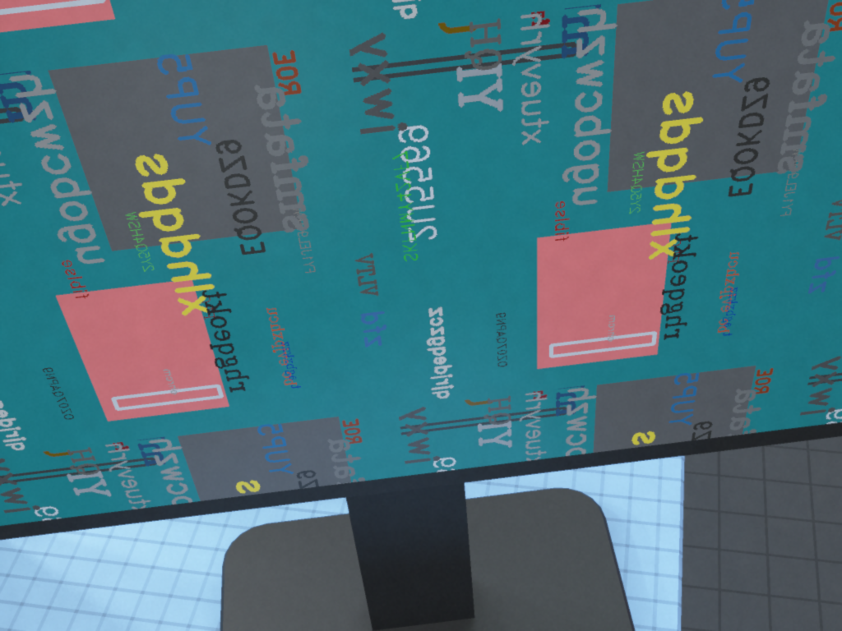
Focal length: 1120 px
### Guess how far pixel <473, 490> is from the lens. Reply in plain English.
By my estimate, pixel <473, 490> is 26.4 in from the camera.

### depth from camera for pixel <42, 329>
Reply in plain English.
The photo places pixel <42, 329> at a depth of 16.2 in.

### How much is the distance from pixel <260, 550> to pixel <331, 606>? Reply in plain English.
The direct distance between pixel <260, 550> and pixel <331, 606> works out to 2.3 in.

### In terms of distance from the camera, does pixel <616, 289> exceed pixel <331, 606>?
no

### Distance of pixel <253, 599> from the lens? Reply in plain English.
The estimated depth of pixel <253, 599> from the camera is 24.3 in.

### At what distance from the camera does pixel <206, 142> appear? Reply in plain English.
Along the camera's viewing axis, pixel <206, 142> is 14.2 in out.

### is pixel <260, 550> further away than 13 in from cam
yes

